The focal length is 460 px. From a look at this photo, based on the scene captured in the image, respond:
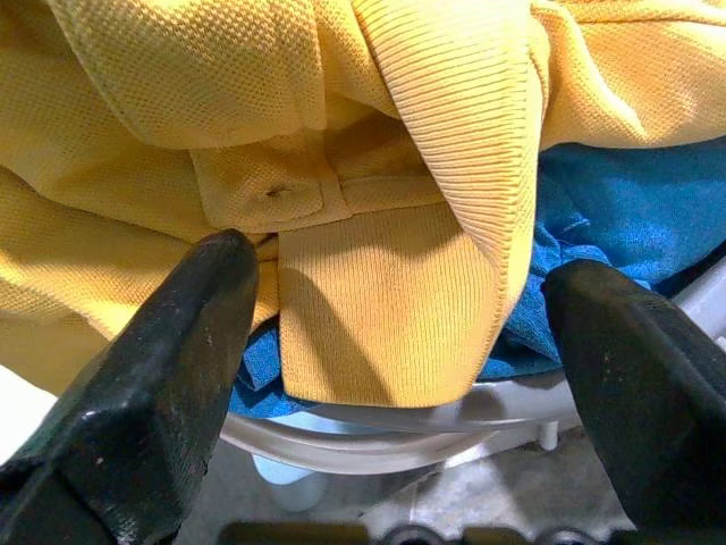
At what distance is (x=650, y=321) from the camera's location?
70mm

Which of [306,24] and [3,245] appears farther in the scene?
[3,245]

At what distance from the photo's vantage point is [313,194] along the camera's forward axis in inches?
4.39

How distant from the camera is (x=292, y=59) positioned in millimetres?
71

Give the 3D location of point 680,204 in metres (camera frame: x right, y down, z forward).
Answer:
(0.086, -0.016, 0.122)

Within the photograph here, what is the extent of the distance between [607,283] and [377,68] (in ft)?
0.184

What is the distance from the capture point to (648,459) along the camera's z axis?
0.220ft

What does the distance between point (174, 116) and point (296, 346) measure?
2.74 inches

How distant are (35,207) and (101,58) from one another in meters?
0.060

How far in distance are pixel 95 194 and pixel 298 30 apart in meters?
0.066

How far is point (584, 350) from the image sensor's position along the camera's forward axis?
3.33 inches

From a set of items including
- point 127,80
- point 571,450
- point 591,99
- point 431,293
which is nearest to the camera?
point 127,80

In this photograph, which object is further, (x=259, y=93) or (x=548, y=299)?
(x=548, y=299)

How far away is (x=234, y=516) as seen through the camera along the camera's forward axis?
2.105 ft

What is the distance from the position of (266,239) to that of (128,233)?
0.111ft

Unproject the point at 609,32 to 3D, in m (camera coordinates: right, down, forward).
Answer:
(0.052, -0.049, 0.095)

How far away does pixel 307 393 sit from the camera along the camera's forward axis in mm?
125

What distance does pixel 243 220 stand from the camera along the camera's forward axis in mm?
112

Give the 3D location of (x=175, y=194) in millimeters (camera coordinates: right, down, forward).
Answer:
(-45, -17, 111)

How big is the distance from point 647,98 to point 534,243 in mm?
42

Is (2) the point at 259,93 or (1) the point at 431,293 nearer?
(2) the point at 259,93

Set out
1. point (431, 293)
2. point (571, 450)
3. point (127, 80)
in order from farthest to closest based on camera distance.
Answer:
1. point (571, 450)
2. point (431, 293)
3. point (127, 80)

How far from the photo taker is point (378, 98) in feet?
0.271
